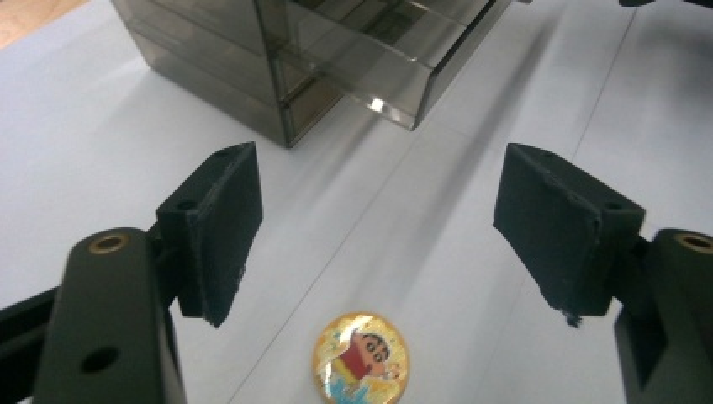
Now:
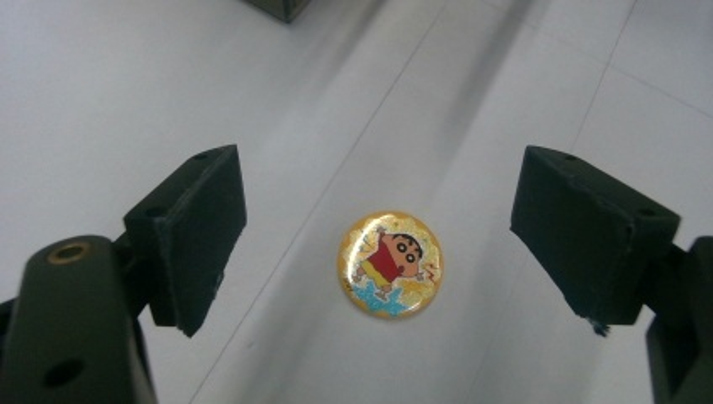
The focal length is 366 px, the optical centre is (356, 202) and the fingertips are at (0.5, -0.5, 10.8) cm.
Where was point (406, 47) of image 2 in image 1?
[385, 168]
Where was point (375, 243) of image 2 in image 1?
[347, 342]
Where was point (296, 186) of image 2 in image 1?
[283, 286]
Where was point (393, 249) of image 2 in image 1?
[363, 348]
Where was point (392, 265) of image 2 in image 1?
[361, 363]
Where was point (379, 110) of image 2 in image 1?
[359, 221]
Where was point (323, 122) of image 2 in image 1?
[311, 230]
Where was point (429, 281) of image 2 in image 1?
[394, 381]
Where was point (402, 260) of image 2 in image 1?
[370, 359]
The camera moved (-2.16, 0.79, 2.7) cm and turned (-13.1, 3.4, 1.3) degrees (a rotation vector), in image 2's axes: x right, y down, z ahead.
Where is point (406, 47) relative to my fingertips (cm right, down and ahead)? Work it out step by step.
Same point in image 1: (385, 168)
Lens distortion: small
With the camera's turn undone = (385, 168) rotated by (13.1, -3.4, -1.3) degrees = (362, 80)
Parallax in x = 362 - 406 = -44 px
Pixels from centre = 362 - 356 = 6 px
Depth = (focal length * move right - pixels from centre * move ahead) / parallax = (366 * (-2.16) - 6 * 2.7) / (-44) = (-790.56 - 16.2) / (-44) = -806.76 / (-44) = 18.3 cm
Right of the camera = (x - centre x) * depth / focal length = (406 - 356) * 18.3 / 366 = 2.5 cm
Down from the camera = (y - centre y) * depth / focal length = (47 - 202) * 18.3 / 366 = -7.8 cm
Offset = (right, down, depth) - fingertips = (2.5, -7.8, 18.3) - (0.5, -0.5, 10.8) = (2.0, -7.3, 7.5) cm
Between the fingers? no
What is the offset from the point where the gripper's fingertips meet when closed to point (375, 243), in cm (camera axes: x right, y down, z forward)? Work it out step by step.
Same point in image 1: (347, 342)
Lens distortion: small
With the camera's turn undone = (347, 342) rotated by (13.1, -3.4, -1.3) degrees = (328, 253)
Parallax in x = 328 - 375 = -47 px
Pixels from centre = 328 - 356 = -28 px
Depth = (focal length * move right - pixels from centre * move ahead) / parallax = (366 * (-2.16) - (-28) * 2.7) / (-47) = (-790.56 - (-75.6)) / (-47) = -714.96 / (-47) = 15.2 cm
Right of the camera = (x - centre x) * depth / focal length = (375 - 356) * 15.2 / 366 = 0.8 cm
Down from the camera = (y - centre y) * depth / focal length = (243 - 202) * 15.2 / 366 = 1.7 cm
Offset = (right, down, depth) - fingertips = (0.8, 1.7, 15.2) - (0.5, -0.5, 10.8) = (0.3, 2.2, 4.4) cm
Between the fingers? no
